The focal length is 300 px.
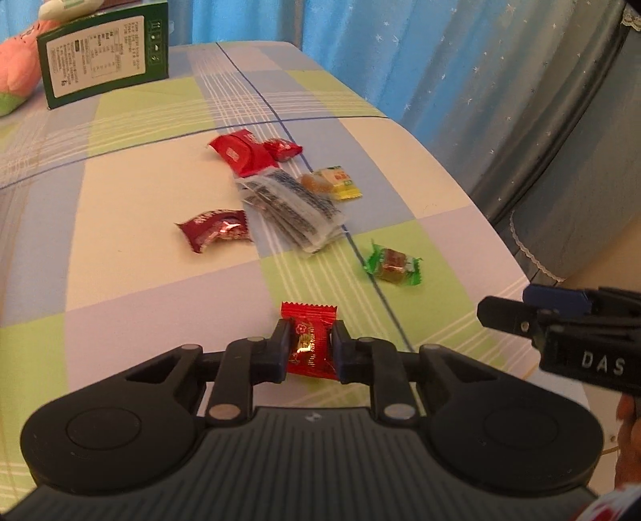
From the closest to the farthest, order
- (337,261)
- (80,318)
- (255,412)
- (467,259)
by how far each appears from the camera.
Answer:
(255,412) → (80,318) → (337,261) → (467,259)

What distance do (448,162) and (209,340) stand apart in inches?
41.68

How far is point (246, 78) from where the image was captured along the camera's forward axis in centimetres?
38.3

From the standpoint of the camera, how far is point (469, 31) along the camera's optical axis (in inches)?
23.08

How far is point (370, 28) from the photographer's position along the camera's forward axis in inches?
23.16

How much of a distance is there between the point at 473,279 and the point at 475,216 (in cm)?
8.9

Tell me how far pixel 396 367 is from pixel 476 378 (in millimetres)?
25

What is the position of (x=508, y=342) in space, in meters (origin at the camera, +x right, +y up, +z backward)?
(0.160, -0.073, -0.200)

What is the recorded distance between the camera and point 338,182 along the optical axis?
0.833ft

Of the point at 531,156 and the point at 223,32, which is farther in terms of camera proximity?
the point at 531,156

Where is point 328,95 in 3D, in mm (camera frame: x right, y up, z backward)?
(22, 227, -388)

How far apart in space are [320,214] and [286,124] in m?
0.160

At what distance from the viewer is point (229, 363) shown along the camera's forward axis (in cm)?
8.2

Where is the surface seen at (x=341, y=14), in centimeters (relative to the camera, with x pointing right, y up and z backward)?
(7.3, 60.8, -57.9)

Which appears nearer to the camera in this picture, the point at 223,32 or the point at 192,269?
the point at 192,269

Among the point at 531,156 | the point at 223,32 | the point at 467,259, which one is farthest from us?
the point at 531,156

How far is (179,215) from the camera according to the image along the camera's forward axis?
8.40 inches

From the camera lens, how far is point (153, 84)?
337 mm

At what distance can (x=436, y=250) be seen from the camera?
0.244 metres

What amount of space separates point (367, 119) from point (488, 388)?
37.0 centimetres

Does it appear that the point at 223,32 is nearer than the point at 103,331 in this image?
No

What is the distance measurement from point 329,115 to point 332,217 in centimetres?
19.9

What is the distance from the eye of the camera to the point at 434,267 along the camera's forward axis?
0.232 meters
